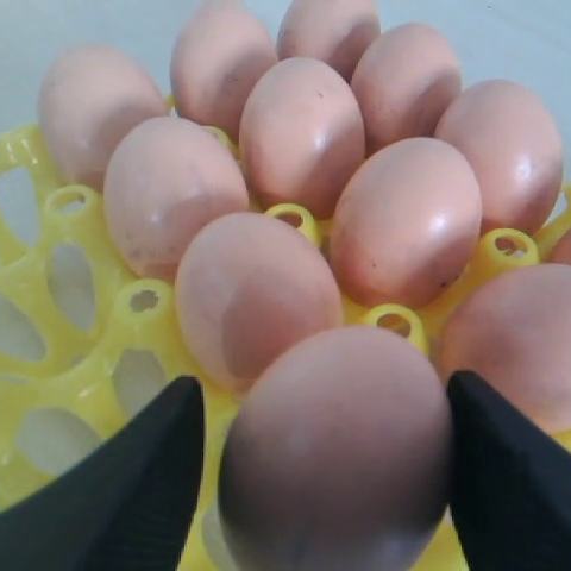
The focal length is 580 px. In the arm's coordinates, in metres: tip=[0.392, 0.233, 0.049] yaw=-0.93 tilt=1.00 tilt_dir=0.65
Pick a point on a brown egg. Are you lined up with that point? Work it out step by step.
Brown egg: pixel (497, 124)
Going straight down, the gripper lands at: (328, 416)
Offset right in the picture ≈ 0.054 m
Offset up in the picture ≈ 0.101 m
Picture right, in the arm's axes = (cos(yaw), sin(yaw)) = (cos(-0.93), sin(-0.93)) = (0.598, -0.802)
Picture up, in the arm's axes = (-sin(yaw), cos(yaw)) = (0.802, 0.598)
Move = offset right · picture right + offset up · picture up = 0.054 · (0.598, -0.802) + 0.101 · (0.802, 0.598) = (0.113, 0.017) m
New position = tip + move = (0.392, 0.233) + (0.113, 0.017) = (0.505, 0.250) m
Length of the move = √(0.113² + 0.017²) = 0.114 m
Lined up (within 0.02 m)? 0.114 ≥ 0.02, so no
